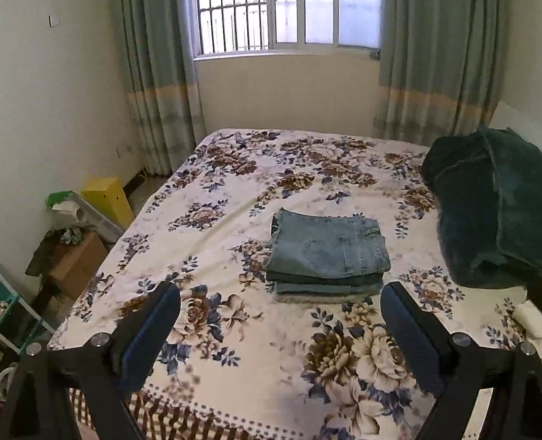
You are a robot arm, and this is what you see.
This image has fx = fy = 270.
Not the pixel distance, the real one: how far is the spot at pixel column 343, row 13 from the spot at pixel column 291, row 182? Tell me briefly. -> Best guess: 1.31 m.
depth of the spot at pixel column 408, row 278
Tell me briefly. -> Estimated at 0.80 m.
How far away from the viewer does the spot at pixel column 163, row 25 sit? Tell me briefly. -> Depth: 1.39 m.
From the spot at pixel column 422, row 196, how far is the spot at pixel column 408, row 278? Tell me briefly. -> Approximately 0.49 m.
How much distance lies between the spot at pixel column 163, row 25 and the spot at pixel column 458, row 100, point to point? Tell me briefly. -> Looks like 2.10 m.
